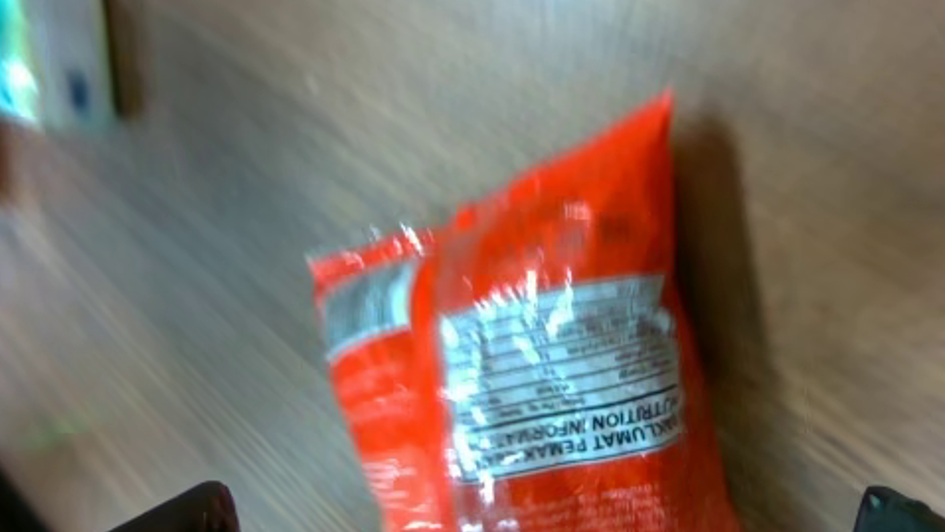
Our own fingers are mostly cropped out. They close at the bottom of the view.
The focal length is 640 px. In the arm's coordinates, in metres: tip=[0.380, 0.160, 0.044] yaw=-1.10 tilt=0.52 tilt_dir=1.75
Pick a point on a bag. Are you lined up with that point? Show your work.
Bag: pixel (518, 384)
Where the gripper would land: (594, 459)
Error right in the image ≈ -0.013 m
Error up in the image ≈ 0.012 m
Image right, in the arm's axes = (cos(yaw), sin(yaw)) = (cos(-1.10), sin(-1.10)) = (0.454, -0.891)
Image up, in the arm's axes = (-sin(yaw), cos(yaw)) = (0.891, 0.454)
Move = error right · image right + error up · image up = -0.013 · (0.454, -0.891) + 0.012 · (0.891, 0.454) = (0.005, 0.017) m
New position = tip + move = (0.380, 0.160) + (0.005, 0.017) = (0.385, 0.177) m
Length of the move = √(0.005² + 0.017²) = 0.018 m
Lined up (within 0.02 m)? 0.018 < 0.02, so yes
